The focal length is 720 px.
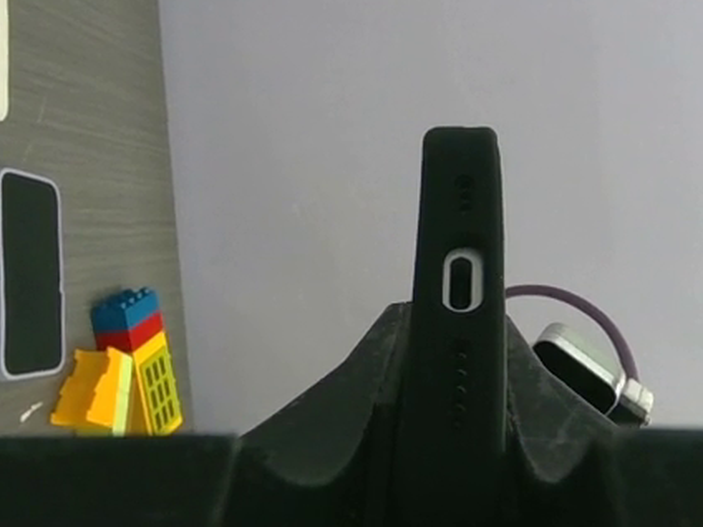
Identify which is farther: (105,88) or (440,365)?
(105,88)

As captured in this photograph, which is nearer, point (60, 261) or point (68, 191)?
point (60, 261)

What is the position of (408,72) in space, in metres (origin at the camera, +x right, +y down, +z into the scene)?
(0.069, -0.225, 0.832)

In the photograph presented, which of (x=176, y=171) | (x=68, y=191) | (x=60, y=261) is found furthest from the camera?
(x=176, y=171)

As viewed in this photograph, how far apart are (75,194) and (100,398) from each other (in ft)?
0.58

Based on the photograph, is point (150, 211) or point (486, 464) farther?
point (150, 211)

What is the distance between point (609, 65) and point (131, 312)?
0.58m

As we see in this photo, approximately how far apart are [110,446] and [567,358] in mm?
276

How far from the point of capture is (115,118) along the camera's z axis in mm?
733

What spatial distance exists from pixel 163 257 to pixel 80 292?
0.17 m

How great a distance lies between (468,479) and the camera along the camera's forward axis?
78mm

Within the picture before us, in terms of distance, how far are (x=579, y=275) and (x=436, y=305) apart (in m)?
0.76

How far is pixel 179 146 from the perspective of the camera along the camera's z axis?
877mm

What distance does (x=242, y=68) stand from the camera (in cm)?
86.4

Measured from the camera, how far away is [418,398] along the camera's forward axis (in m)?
0.09

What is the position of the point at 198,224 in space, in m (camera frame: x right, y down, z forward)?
(-0.177, -0.047, 0.880)

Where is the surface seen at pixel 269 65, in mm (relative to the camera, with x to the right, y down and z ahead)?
(-94, -235, 859)

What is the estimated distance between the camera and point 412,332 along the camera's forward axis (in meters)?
0.09

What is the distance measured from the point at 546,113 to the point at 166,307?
1.575 ft

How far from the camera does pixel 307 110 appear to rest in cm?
85.4

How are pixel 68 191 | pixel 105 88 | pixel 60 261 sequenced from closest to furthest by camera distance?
1. pixel 60 261
2. pixel 68 191
3. pixel 105 88

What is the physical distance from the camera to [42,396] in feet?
1.95

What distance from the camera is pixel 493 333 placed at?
91 mm
